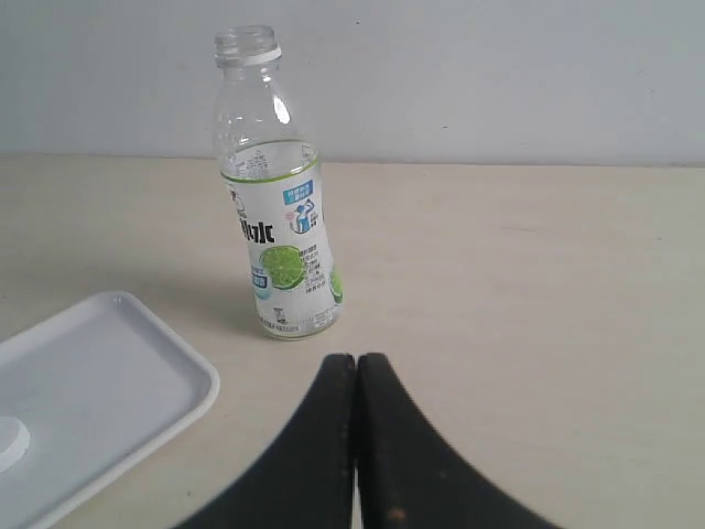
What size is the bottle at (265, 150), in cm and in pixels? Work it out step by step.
True size: about 23.0 cm
Opposite edges: (233, 29), (314, 333)
Apparent size = sqrt((314 - 233)^2 + (333 - 29)^2) = 315 px
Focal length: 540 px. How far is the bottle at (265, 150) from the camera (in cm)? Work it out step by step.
Depth = focal length * true size / apparent size = 540 * 23.0 / 315 = 39.4 cm
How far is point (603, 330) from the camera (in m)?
0.41
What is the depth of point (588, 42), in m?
0.56
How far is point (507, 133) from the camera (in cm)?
63.8
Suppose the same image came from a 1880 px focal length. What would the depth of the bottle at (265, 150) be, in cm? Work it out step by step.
Depth = focal length * true size / apparent size = 1880 * 23.0 / 315 = 137.3 cm
